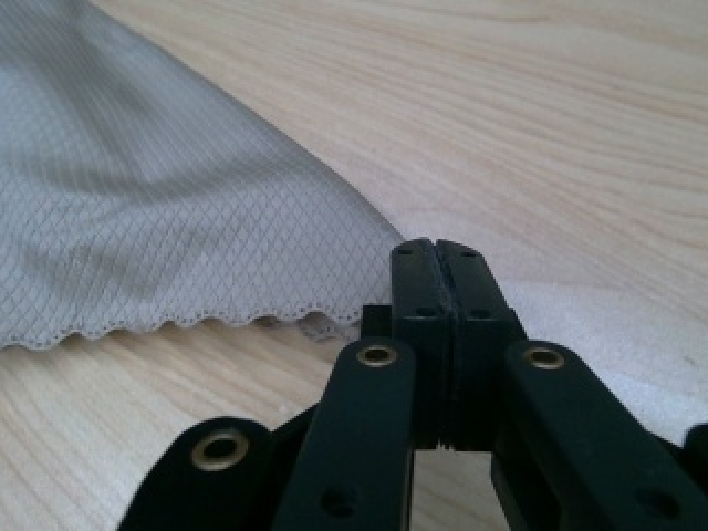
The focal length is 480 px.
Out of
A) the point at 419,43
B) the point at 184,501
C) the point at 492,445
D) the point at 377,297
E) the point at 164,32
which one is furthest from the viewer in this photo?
the point at 164,32

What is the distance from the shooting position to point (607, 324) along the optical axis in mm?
119

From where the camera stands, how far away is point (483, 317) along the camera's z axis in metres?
0.079

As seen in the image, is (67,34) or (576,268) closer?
(576,268)

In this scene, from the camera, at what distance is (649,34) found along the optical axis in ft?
0.539

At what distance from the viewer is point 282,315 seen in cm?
11.2

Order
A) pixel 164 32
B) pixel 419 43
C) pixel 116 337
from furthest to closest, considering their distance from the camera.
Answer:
pixel 164 32 → pixel 419 43 → pixel 116 337

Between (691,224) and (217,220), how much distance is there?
0.422 feet

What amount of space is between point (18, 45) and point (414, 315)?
0.601ft

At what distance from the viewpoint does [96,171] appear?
0.139 m

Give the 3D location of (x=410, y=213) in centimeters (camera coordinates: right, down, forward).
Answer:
(1.7, -1.6, 14.4)

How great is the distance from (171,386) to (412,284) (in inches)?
3.07

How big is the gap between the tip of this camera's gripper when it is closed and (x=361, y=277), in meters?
0.017

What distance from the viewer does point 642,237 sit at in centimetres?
12.8

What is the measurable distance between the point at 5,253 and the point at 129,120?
6.1cm

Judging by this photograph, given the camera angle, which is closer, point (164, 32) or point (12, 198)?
point (12, 198)

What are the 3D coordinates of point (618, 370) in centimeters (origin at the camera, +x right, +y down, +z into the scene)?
(6.5, 2.6, 11.3)

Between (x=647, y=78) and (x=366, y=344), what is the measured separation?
14.7cm

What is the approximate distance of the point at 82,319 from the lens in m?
0.120

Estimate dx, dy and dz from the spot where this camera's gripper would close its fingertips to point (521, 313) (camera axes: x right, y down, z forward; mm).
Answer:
(26, 6, 13)

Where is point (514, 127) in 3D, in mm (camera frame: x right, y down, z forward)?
(53, -45, 154)

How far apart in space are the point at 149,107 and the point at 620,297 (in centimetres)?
16.0

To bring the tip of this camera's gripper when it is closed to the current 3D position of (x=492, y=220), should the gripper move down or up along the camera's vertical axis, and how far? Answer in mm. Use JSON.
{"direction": "up", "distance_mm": 20}

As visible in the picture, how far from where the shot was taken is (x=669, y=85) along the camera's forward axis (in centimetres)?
15.2

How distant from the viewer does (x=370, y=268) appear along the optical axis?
0.378 ft

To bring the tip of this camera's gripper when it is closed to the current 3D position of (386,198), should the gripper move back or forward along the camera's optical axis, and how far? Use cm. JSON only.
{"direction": "forward", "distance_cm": 3.7}

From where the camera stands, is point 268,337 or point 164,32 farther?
point 164,32
